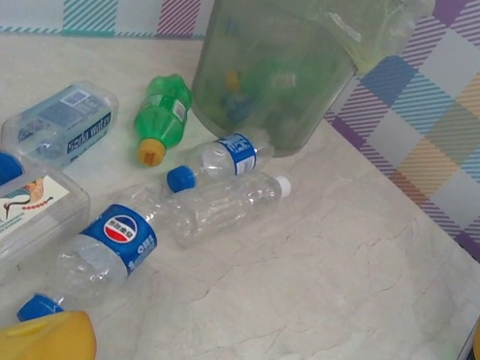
<question>Looking at this photo, is the bin at (300,22) or the blue-labelled bottle at (51,133) farther from where the picture was taken?</question>
<answer>the bin</answer>
<question>Give your best guess for how wide the green Sprite bottle at (160,121) is. A rough figure will do.</question>
<answer>2 inches</answer>
